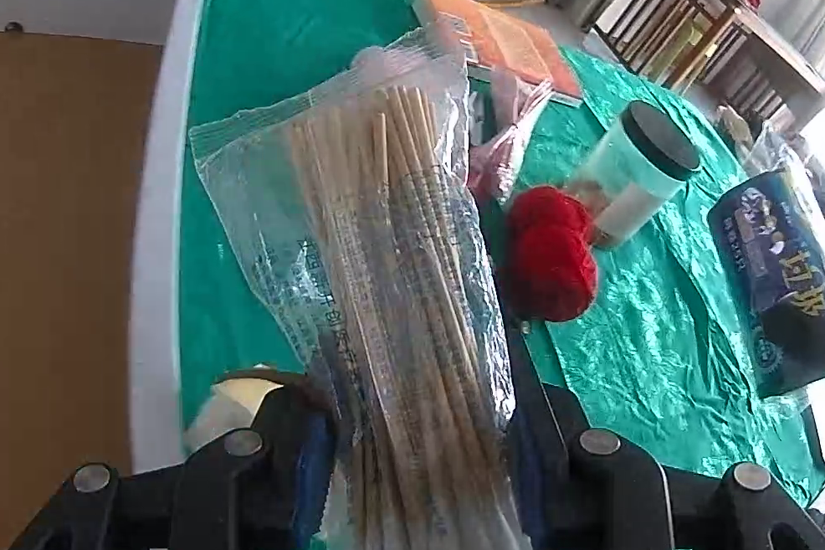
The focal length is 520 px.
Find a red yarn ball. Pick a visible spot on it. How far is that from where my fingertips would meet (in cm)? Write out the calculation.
Where the fingertips would meet: at (418, 346), depth ≈ 13.1 cm
Red yarn ball: at (552, 270), depth ≈ 32.5 cm
Ahead = object depth - fingertip depth = 32.5 - 13.1 = 19.4 cm
Right of the fingertips ≈ 8.6 cm
Down from the fingertips ≈ 0.3 cm
Total distance = √(ahead² + right² + down²) = √(19.4² + 8.6² + 0.3²) = 21.2 cm
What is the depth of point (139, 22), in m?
0.347
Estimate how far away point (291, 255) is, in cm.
10.6
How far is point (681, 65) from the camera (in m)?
2.111
